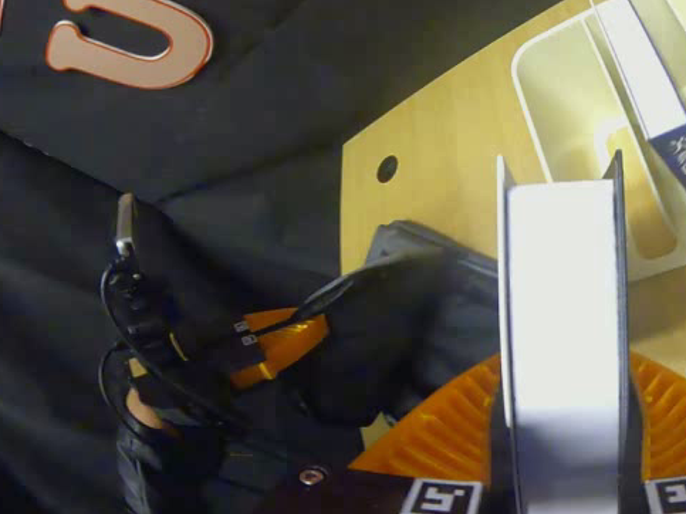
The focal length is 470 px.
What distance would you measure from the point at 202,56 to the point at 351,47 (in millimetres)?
258

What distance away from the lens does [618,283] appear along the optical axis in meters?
0.105

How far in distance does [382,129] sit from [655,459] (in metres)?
0.874

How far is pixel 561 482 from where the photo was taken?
0.106 meters

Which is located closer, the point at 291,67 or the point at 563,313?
the point at 563,313

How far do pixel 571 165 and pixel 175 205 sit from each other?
1.064m

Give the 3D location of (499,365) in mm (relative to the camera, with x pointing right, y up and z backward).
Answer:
(47, -41, -138)

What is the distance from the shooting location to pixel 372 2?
56.4 cm

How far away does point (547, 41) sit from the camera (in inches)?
13.75

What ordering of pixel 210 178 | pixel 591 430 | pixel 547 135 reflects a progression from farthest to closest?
pixel 210 178, pixel 547 135, pixel 591 430

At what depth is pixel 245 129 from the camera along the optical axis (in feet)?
3.002

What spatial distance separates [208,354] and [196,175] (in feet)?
2.532

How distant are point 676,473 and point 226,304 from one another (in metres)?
0.985

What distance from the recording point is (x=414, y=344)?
0.583 meters

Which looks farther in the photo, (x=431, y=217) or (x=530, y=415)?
(x=431, y=217)

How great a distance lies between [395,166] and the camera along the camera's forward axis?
0.812 metres

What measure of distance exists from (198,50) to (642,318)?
2.484 feet

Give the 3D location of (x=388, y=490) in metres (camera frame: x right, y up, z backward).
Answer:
(0.003, -0.052, -0.080)

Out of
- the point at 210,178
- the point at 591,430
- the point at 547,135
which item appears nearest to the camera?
the point at 591,430

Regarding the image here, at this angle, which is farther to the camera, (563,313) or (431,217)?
(431,217)

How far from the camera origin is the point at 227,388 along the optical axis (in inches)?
17.36

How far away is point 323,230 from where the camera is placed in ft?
3.629

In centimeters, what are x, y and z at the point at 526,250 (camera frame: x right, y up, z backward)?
(5.0, 0.1, -11.8)
